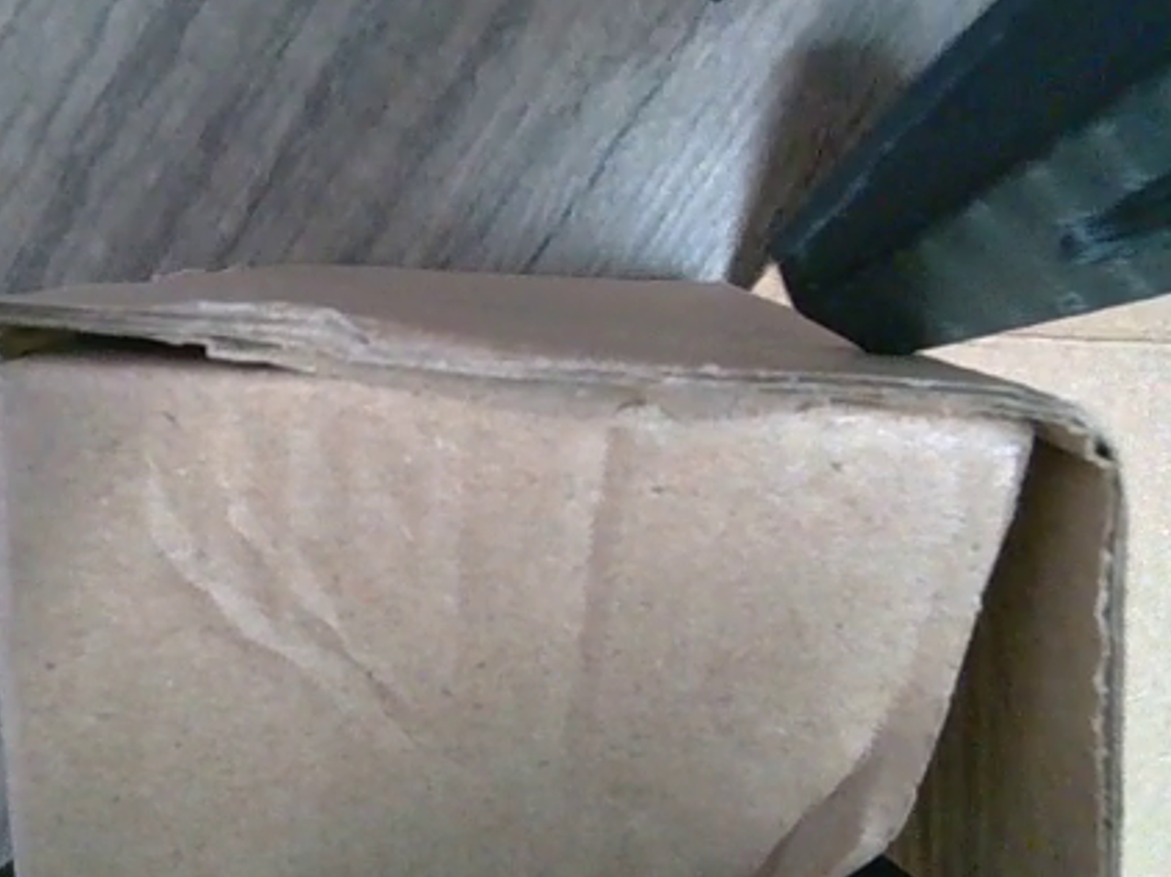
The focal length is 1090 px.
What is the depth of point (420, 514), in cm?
6.3
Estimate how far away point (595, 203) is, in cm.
15.7
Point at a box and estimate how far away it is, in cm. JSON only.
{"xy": [478, 642], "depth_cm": 6.5}
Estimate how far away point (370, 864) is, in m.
0.068
